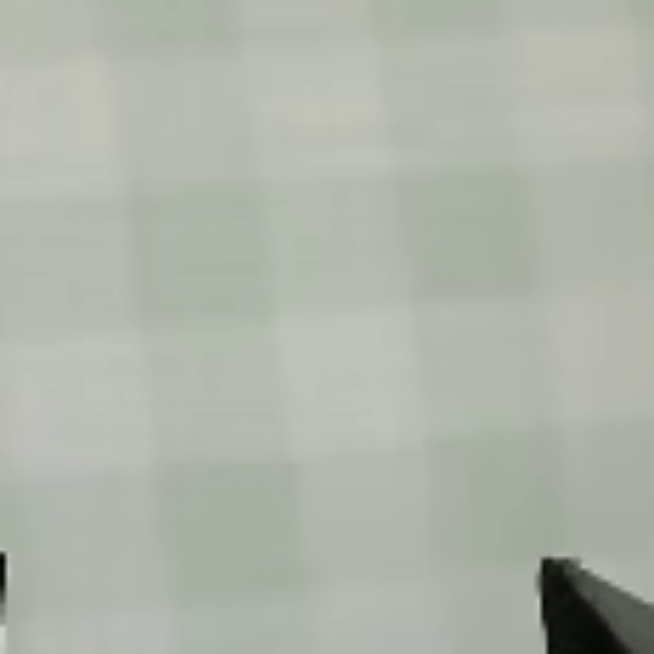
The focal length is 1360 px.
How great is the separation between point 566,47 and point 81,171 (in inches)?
5.71

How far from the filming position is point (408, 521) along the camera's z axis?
0.380m

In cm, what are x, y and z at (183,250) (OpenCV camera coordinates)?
(-4.0, -2.1, 37.8)

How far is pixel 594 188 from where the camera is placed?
397 millimetres

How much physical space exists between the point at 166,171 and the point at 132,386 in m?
0.061

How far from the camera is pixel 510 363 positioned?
388 mm

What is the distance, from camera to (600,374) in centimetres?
39.2

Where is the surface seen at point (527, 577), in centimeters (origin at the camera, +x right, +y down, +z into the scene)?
(5.7, 7.1, 38.3)

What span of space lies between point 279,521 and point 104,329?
0.072 m

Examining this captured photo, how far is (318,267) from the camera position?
38.3 centimetres

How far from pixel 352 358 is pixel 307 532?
51 millimetres

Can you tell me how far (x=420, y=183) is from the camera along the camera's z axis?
390 mm

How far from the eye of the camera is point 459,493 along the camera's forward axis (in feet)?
1.255

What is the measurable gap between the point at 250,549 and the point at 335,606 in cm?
2.8

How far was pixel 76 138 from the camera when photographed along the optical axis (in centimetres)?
38.0

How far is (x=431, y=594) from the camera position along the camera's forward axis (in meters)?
0.379

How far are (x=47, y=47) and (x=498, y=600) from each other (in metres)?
0.201

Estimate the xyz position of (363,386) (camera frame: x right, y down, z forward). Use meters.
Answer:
(0.010, 0.017, 0.382)
